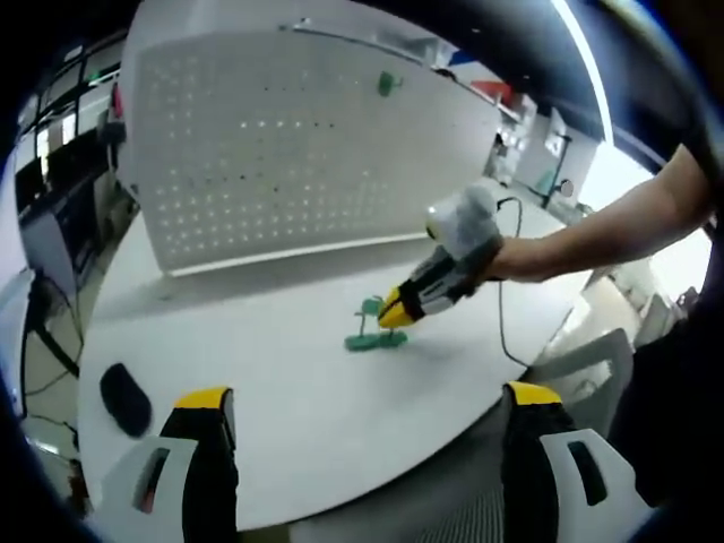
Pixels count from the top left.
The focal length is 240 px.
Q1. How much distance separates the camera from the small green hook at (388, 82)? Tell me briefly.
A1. The small green hook at (388, 82) lies at roughly 0.287 meters from the camera.

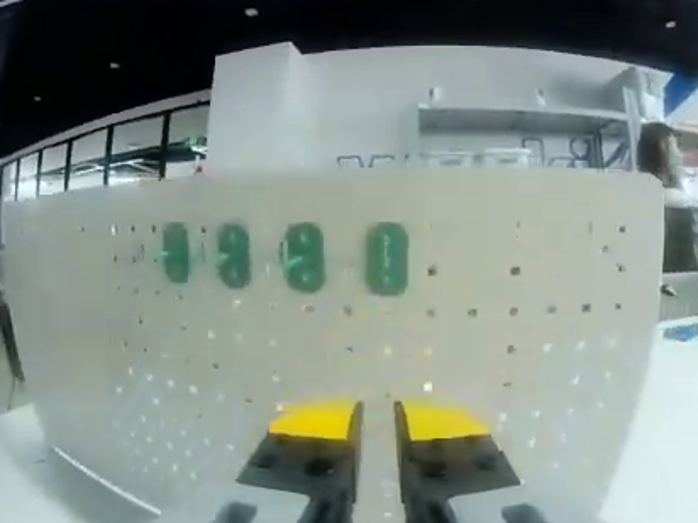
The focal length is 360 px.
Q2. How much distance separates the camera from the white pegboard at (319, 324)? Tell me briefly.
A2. The white pegboard at (319, 324) lies at roughly 0.228 meters from the camera.

